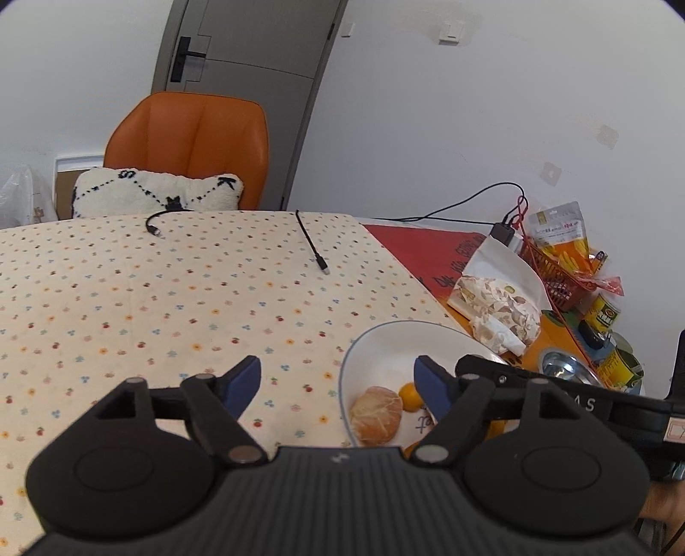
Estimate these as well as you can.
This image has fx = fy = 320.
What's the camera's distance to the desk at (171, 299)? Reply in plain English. Looking through the camera, the desk at (171, 299) is about 29.4 cm away.
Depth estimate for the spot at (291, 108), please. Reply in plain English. The scene depth at the spot at (291, 108) is 154.7 cm.
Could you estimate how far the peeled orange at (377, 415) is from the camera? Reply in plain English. Seen from the camera, the peeled orange at (377, 415) lies at a depth of 21.0 cm.
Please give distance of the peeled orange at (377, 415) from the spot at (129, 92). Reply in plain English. The vector from the peeled orange at (377, 415) to the spot at (129, 92) has a length of 165.7 cm.
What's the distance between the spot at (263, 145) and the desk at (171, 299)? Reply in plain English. Measured in 3D, the distance from the spot at (263, 145) to the desk at (171, 299) is 58.1 cm.
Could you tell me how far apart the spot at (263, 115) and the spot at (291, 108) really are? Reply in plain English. In the real scene, the spot at (263, 115) and the spot at (291, 108) are separated by 95.2 cm, point to point.
